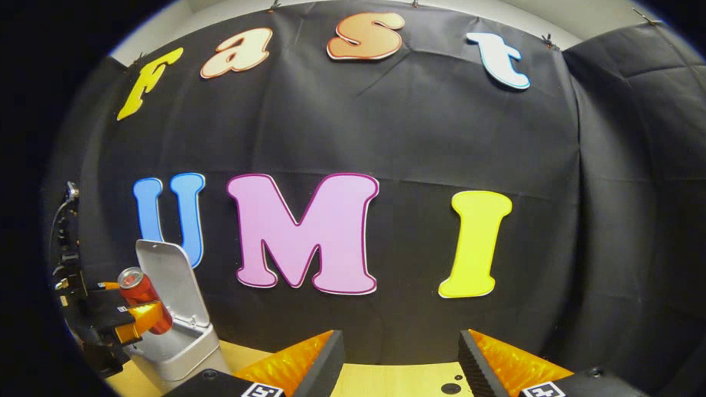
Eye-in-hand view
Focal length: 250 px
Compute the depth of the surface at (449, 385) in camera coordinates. 17.3 inches
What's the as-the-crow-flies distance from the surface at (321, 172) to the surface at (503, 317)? 26.0 inches
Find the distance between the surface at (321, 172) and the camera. 20.3 inches
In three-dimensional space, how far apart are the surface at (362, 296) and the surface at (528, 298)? 19.2 inches
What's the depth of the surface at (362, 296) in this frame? 20.9 inches
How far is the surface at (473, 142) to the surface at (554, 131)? 11.8 inches
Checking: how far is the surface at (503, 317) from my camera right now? 20.3 inches
